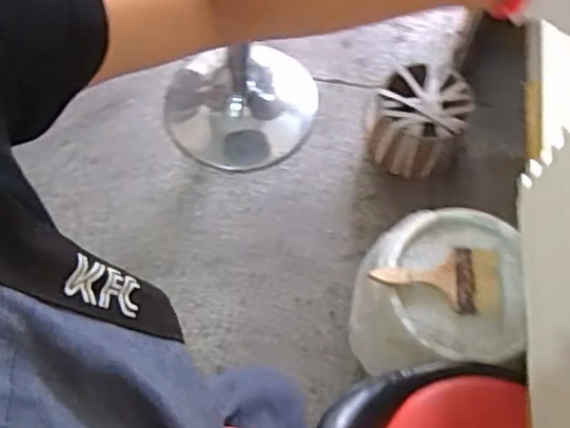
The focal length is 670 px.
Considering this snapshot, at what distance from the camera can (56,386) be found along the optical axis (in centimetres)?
27.4

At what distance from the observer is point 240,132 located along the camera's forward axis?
1.516 m

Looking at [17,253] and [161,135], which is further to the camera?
[161,135]

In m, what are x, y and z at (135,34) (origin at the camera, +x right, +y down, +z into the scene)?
(-0.084, -0.100, 0.375)

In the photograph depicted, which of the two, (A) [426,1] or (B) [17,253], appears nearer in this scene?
(B) [17,253]

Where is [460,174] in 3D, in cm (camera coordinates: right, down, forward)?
(41.7, -9.4, 158.6)

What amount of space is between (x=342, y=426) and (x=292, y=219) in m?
0.773

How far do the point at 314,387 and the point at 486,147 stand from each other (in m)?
0.690

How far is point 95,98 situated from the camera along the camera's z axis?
5.290 feet

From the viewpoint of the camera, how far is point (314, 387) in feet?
4.441

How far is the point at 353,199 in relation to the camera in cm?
154.9

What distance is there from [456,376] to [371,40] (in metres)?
1.123

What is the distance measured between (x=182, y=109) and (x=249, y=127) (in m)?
0.354

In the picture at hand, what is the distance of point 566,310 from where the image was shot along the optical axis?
1.757 ft

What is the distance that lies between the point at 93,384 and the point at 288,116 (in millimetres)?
1385

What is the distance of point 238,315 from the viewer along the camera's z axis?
1442 mm

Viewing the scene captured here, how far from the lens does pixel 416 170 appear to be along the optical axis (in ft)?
4.894

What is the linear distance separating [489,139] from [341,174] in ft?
1.159

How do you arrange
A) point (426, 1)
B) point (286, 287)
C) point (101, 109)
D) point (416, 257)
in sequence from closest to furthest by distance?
point (426, 1), point (416, 257), point (286, 287), point (101, 109)

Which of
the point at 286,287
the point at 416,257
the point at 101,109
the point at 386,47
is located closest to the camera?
the point at 416,257

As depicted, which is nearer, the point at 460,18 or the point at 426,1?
the point at 426,1

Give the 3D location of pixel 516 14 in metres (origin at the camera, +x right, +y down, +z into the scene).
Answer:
(0.128, -0.110, 0.371)

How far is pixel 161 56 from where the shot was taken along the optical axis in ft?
1.350
